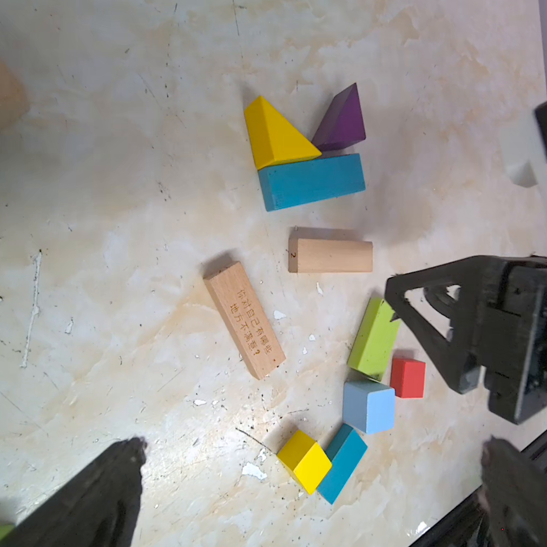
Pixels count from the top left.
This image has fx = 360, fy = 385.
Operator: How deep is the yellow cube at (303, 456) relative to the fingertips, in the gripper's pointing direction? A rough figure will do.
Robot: Depth-wise, along the approach, the yellow cube at (303, 456) lies in front of the fingers by 11 cm.
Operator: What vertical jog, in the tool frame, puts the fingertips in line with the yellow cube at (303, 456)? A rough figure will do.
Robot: In the end effector's frame, the vertical correction needed to align with the yellow cube at (303, 456) is 15 cm down.
